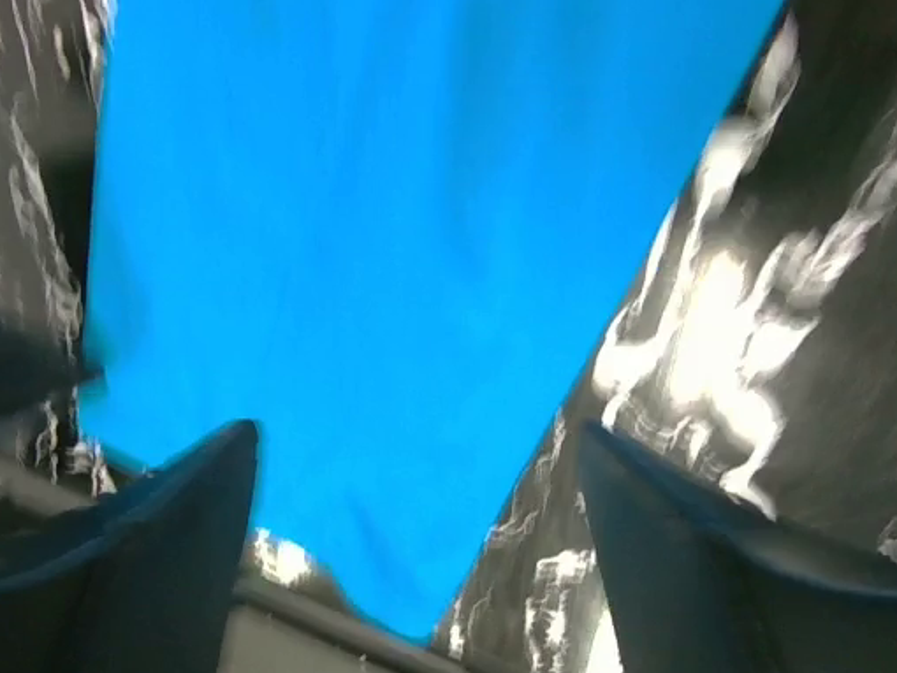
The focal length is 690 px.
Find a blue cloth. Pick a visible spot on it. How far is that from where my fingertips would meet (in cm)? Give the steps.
Where the fingertips would meet: at (415, 434), depth ≈ 14.9 cm
Blue cloth: at (403, 143), depth ≈ 23.8 cm
Forward = object depth - fingertip depth = 23.8 - 14.9 = 8.9 cm
Right of the fingertips ≈ -0.5 cm
Down from the fingertips ≈ -8.9 cm
Total distance = √(forward² + right² + down²) = √(8.9² + (-0.5)² + (-8.9)²) = 12.6 cm
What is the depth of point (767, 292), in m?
0.216
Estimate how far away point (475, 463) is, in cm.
28.7
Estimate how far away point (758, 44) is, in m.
0.188
